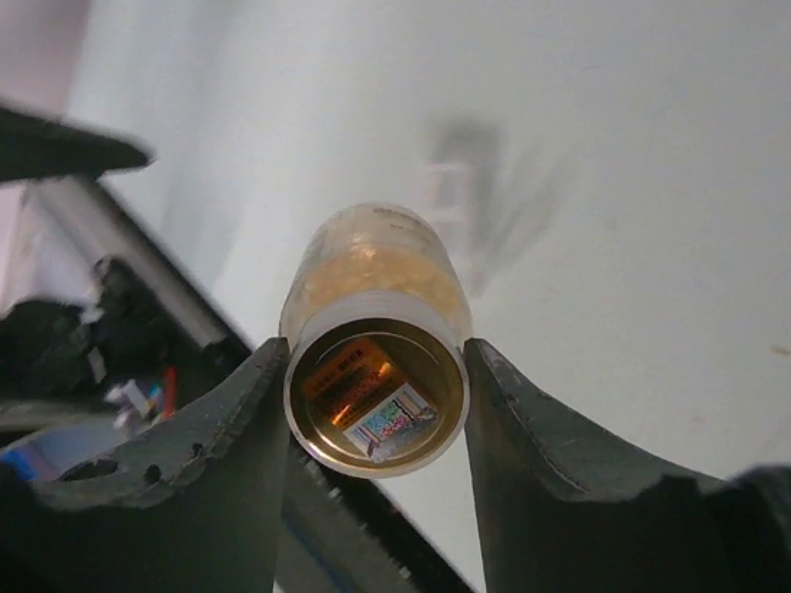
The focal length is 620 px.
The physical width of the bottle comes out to 3.7 cm.
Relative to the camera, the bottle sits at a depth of 12.7 cm.
